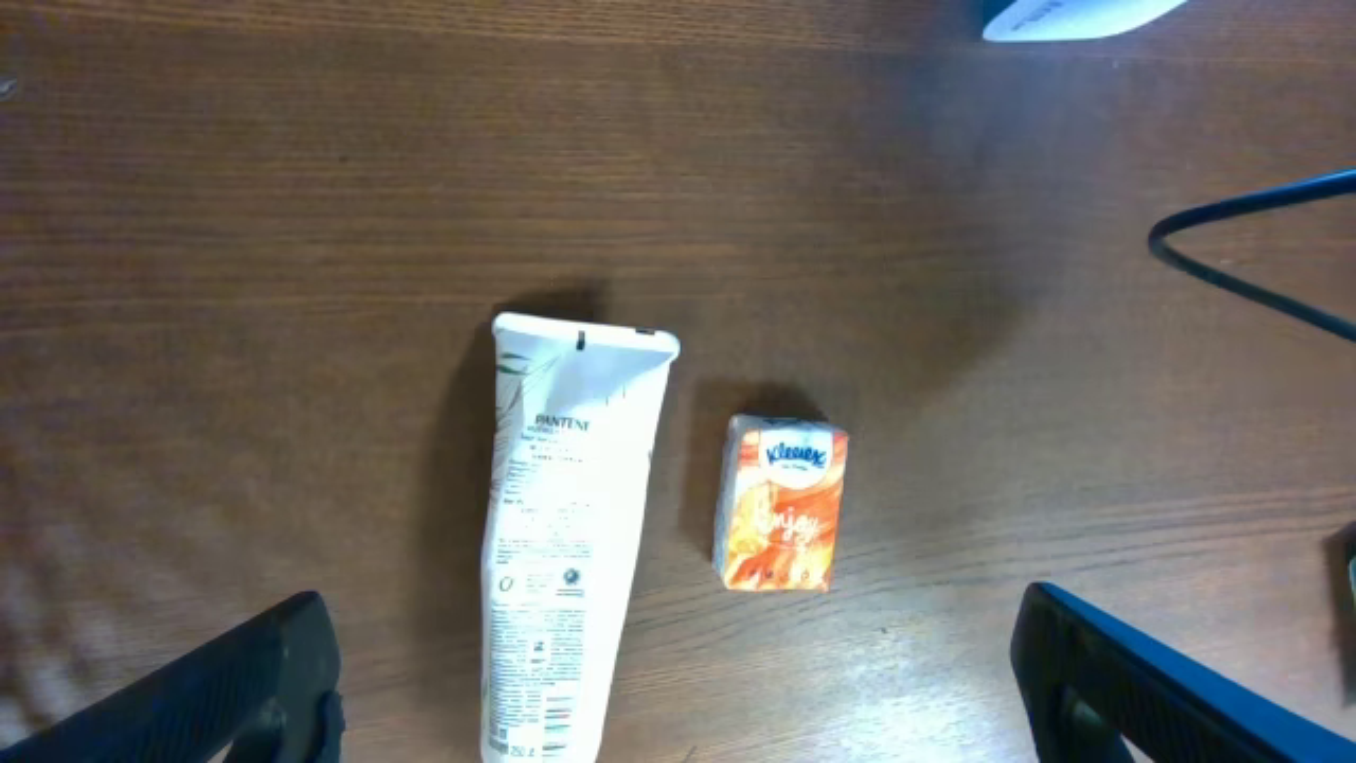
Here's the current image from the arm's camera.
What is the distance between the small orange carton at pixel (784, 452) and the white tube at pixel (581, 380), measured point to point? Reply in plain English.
Best guess: 9.4 cm.
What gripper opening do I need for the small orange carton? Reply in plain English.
Looks like 5.3 cm.
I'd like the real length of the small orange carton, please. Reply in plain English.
Approximately 7.6 cm.
